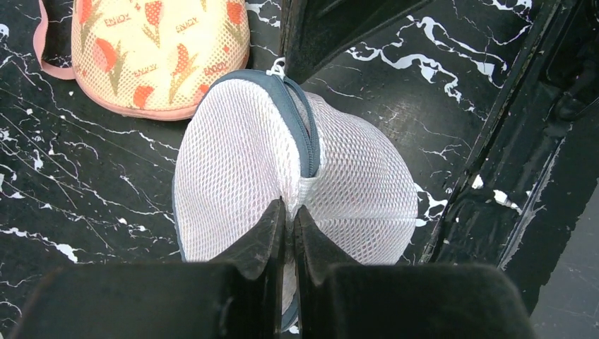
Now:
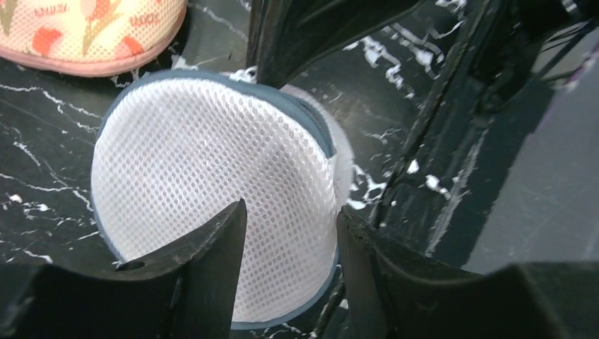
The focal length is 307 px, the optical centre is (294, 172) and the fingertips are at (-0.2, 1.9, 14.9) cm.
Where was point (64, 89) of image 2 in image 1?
[154, 129]
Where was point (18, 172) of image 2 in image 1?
[124, 200]
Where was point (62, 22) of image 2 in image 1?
[153, 79]
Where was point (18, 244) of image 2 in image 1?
[125, 258]
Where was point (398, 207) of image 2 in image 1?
[463, 224]
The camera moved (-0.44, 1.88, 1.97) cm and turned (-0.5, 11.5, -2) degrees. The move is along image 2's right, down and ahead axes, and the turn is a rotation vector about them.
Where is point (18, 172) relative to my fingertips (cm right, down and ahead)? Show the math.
Same point in image 1: (124, 200)
Lens distortion: small
Corrected for the turn = (124, 200) rotated by (0.5, -11.5, 2) degrees = (31, 193)
Parallax in y = 193 − 172 = 21 px
Pixels from centre = 193 − 172 = 21 px
Depth = (focal length × move down − pixels from centre × move ahead) / parallax = (307 × 1.88 − 21 × 1.97) / 21 = (577.16 − 41.37) / 21 = 535.79 / 21 = 25.5 cm
Right of the camera ≈ -23.3 cm
Down from the camera ≈ 0.0 cm
Offset = (right, down, depth) − fingertips = (-23.3, 0.0, 25.5) − (-0.2, 1.9, 14.9) = (-23.1, -1.9, 10.6) cm
If I closed now, would that point be between the fingertips? no
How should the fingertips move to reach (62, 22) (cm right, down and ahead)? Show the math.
Same point in image 1: (153, 79)
Lens distortion: small
Corrected for the turn = (153, 79) rotated by (0.5, -11.5, 2) degrees = (73, 58)
Parallax in y = 58 − 22 = 36 px
Pixels from centre = 58 − 172 = -114 px
Depth = (focal length × move down − pixels from centre × move ahead) / parallax = (307 × 1.88 − (-114) × 1.97) / 36 = (577.16 − (-224.58)) / 36 = 801.74 / 36 = 22.3 cm
Right of the camera ≈ -17.1 cm
Down from the camera ≈ -11.1 cm
Offset = (right, down, depth) − fingertips = (-17.1, -11.1, 22.3) − (-0.2, 1.9, 14.9) = (-16.9, -13.0, 7.4) cm
If I closed now, would that point be between the fingertips? no
